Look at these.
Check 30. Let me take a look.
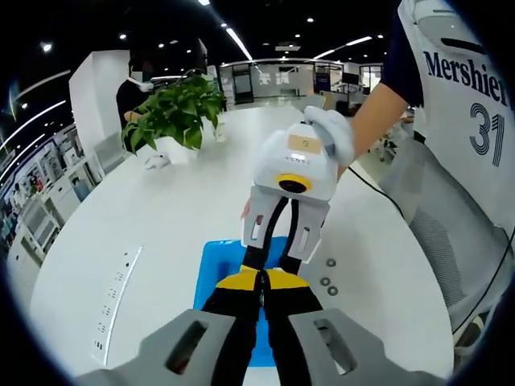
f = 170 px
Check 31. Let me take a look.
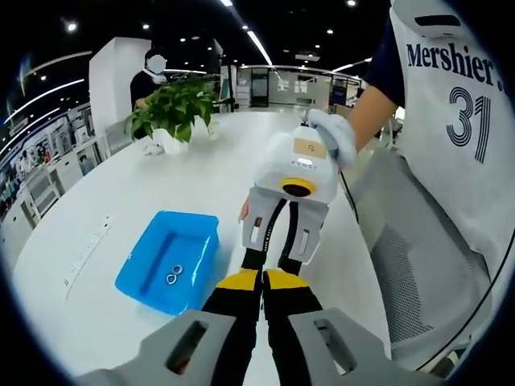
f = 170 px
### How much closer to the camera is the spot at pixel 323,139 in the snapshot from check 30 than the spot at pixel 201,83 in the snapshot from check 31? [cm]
43.5 cm.

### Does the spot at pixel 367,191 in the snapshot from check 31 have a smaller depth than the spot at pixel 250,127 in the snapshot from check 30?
Yep.

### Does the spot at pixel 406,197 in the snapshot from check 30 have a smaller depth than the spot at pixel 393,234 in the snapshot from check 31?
Nope.

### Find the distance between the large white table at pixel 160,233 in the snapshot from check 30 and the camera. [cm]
31.7 cm.

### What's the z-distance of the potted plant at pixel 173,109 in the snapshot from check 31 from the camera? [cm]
49.5 cm.

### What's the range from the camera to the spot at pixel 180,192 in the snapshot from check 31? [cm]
41.7 cm.

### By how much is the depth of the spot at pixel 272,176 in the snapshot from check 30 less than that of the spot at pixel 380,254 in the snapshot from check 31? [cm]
12.8 cm.

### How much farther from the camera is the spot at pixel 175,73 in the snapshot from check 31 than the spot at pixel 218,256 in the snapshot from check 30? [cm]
394.6 cm.

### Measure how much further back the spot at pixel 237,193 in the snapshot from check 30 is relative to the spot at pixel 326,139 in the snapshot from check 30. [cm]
29.0 cm.

